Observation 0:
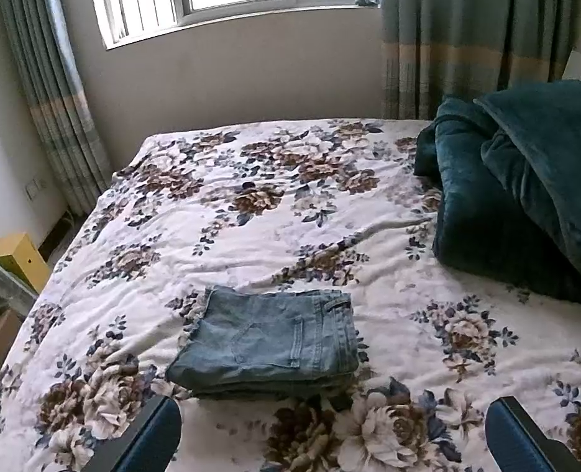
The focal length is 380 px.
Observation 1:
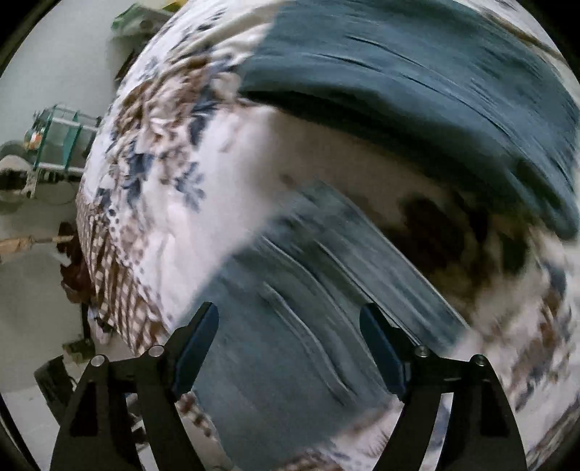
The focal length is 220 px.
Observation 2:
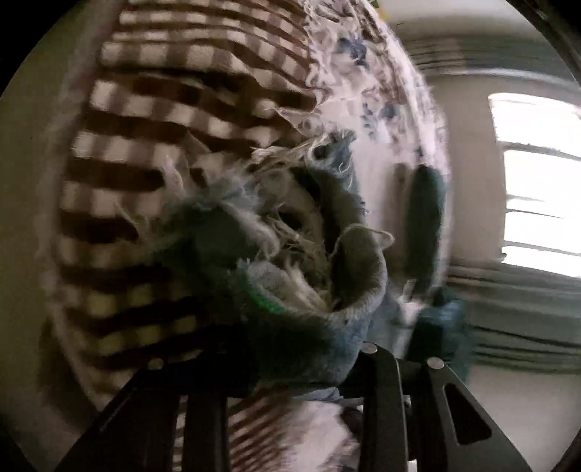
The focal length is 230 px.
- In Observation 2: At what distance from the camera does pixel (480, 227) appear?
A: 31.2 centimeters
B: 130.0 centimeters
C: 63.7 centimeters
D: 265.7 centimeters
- B
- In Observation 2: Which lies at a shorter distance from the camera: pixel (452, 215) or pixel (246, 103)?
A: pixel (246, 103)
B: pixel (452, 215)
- A
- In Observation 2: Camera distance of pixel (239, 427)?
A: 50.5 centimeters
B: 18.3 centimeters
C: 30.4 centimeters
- B
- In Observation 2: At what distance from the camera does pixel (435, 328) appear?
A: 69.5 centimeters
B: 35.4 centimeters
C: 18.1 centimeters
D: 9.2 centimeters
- A
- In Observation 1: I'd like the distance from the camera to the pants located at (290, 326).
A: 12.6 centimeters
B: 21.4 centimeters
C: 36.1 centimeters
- B
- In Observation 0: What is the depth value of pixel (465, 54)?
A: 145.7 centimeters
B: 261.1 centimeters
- A
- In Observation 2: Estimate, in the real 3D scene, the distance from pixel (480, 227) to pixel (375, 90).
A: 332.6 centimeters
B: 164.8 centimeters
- B
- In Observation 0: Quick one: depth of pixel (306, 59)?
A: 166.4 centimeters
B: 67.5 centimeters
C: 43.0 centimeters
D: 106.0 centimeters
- A
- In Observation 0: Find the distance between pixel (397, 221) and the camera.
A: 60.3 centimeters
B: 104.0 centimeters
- B
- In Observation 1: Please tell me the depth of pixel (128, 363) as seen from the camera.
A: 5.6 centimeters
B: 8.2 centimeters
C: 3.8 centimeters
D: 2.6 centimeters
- A
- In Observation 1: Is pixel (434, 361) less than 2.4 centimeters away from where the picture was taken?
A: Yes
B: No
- B
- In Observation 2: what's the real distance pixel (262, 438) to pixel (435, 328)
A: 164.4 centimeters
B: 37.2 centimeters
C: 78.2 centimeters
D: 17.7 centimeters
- C
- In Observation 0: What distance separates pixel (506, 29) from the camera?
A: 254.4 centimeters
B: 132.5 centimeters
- B
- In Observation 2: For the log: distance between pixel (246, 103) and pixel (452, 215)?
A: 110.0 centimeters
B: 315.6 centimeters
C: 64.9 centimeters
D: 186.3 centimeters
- D
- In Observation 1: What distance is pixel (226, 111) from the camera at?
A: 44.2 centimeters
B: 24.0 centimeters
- B
